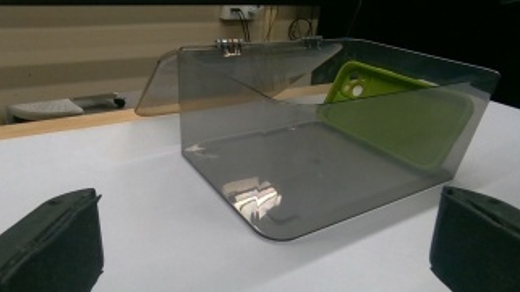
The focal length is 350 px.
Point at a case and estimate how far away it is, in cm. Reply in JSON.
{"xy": [329, 124], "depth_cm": 20.5}
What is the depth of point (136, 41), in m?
1.359
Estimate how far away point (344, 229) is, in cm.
25.8
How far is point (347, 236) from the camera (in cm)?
25.1
